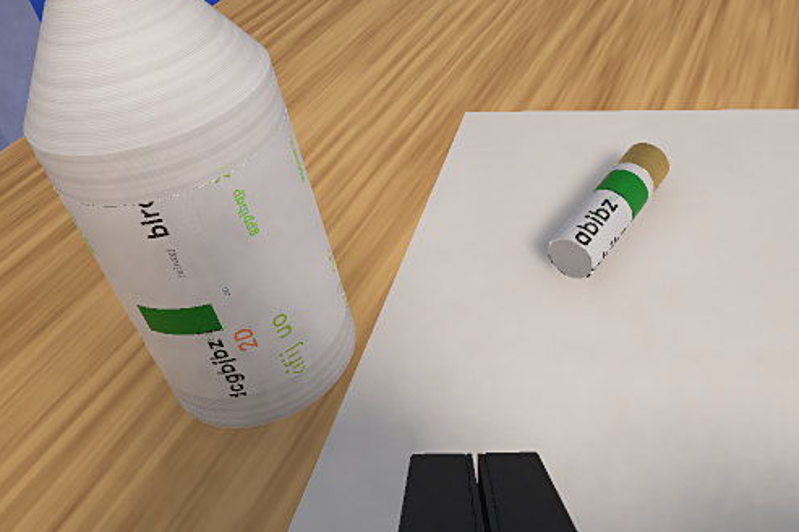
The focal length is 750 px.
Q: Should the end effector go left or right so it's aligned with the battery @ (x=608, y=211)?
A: right
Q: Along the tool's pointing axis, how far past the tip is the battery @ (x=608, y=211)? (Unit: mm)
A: around 143 mm
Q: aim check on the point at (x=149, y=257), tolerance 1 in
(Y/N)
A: N
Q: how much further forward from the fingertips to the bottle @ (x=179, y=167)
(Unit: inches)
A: around 2.5 in
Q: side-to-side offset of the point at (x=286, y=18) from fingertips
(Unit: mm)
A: 96 mm left
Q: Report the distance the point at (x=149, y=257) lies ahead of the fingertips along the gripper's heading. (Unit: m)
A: around 0.074 m
